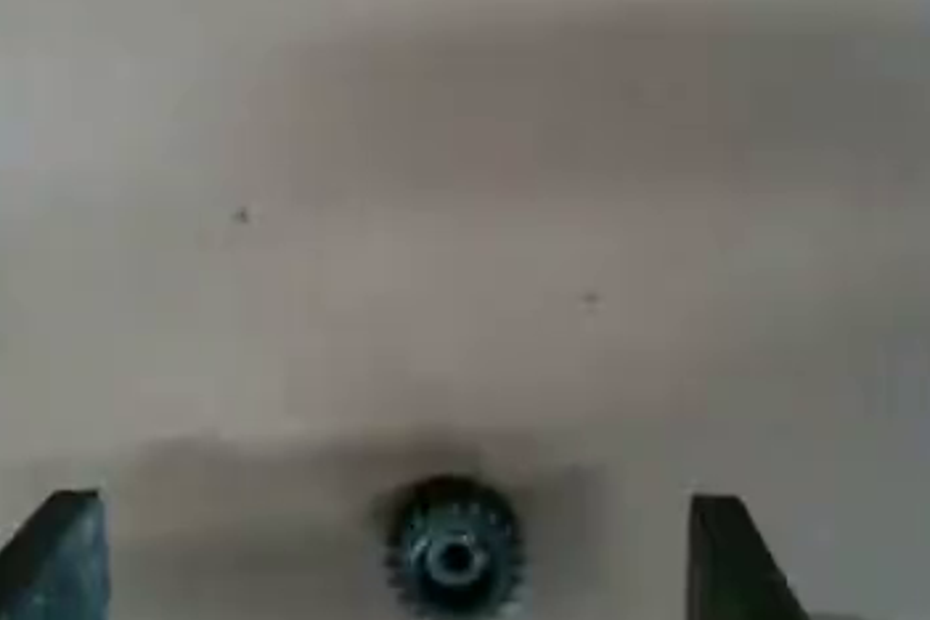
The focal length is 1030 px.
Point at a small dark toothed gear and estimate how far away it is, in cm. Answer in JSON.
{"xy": [457, 536], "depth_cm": 16.2}
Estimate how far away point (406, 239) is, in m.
0.17
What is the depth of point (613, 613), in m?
0.17
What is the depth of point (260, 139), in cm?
16.4
